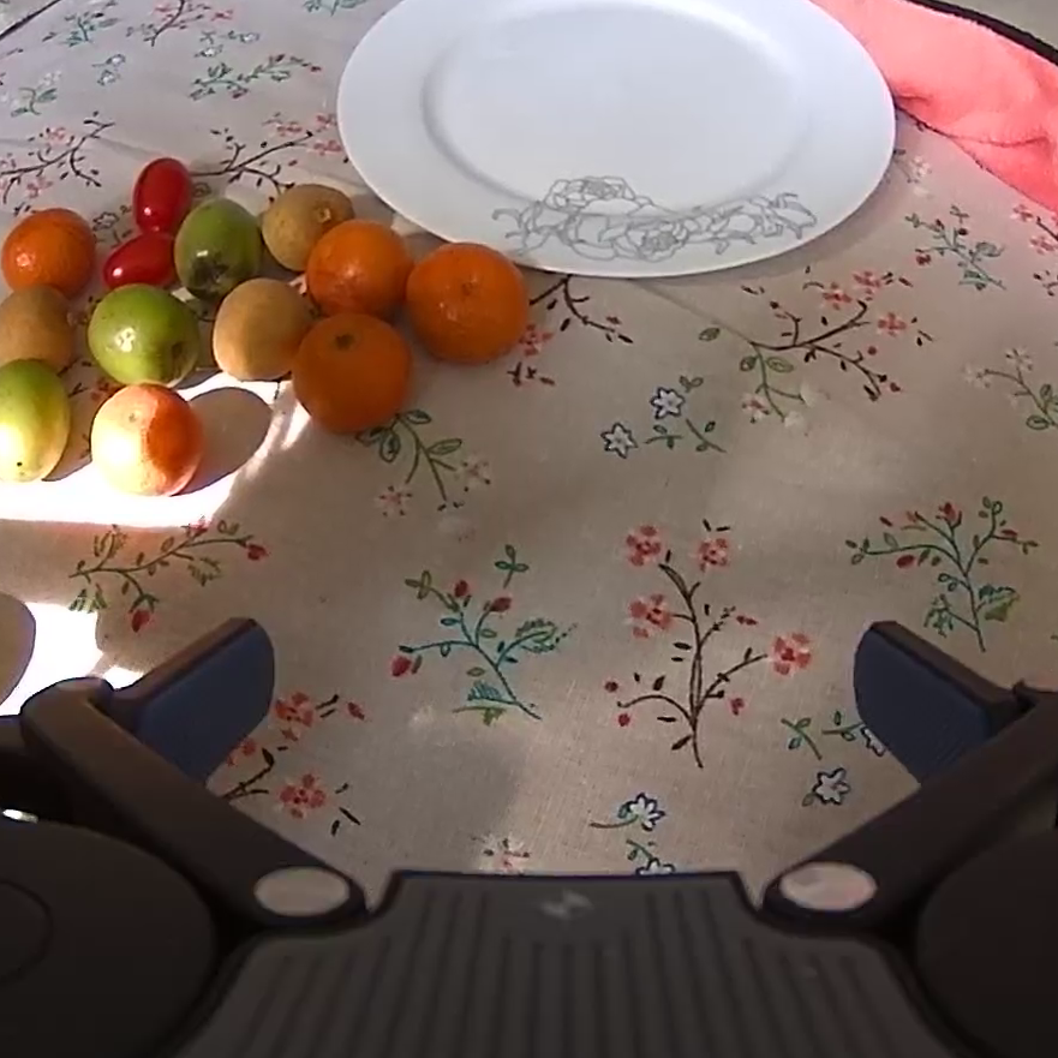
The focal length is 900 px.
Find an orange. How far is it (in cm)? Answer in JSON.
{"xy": [351, 362], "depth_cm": 22.1}
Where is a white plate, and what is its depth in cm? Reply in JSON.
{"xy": [605, 112], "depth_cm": 31.5}
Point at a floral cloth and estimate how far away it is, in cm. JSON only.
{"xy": [565, 616], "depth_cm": 21.1}
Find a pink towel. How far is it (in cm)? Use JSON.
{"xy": [1026, 112], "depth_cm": 30.9}
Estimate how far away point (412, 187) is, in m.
0.28
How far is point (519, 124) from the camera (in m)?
0.31
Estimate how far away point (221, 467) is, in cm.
22.6
